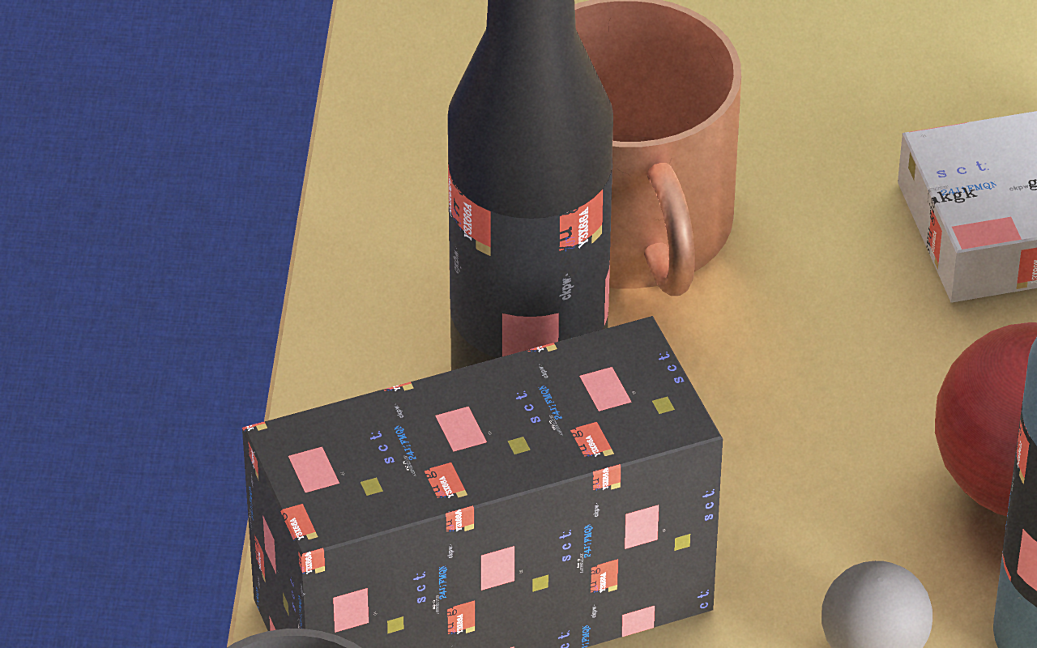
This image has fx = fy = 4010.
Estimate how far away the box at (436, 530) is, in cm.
148.0
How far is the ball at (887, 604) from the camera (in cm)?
141.1
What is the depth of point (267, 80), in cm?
259.3
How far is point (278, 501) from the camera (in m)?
1.38
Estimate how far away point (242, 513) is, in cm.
232.9
